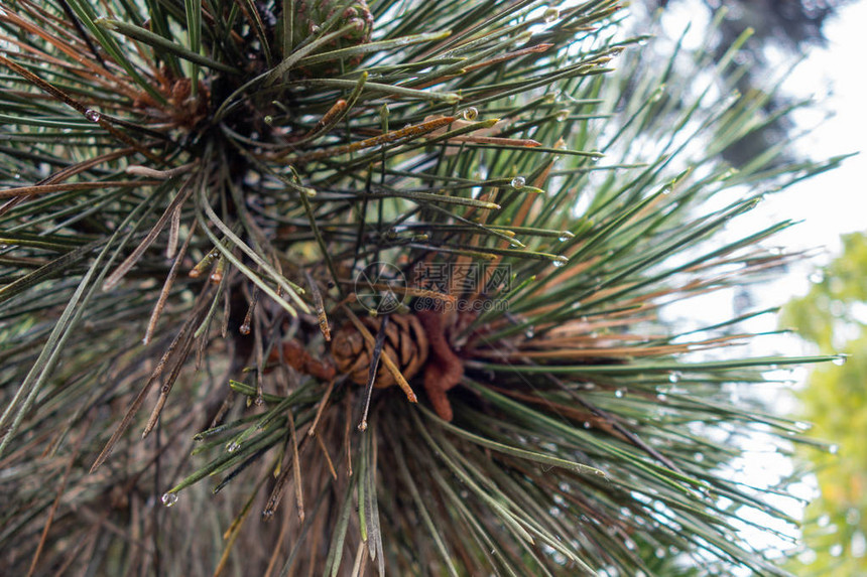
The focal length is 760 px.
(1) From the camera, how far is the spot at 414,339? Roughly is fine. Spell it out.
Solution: two hundred eighty-nine millimetres
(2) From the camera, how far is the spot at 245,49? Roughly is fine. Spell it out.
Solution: two hundred seventy-four millimetres
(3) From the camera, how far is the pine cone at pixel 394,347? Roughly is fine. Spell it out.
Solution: two hundred eighty millimetres
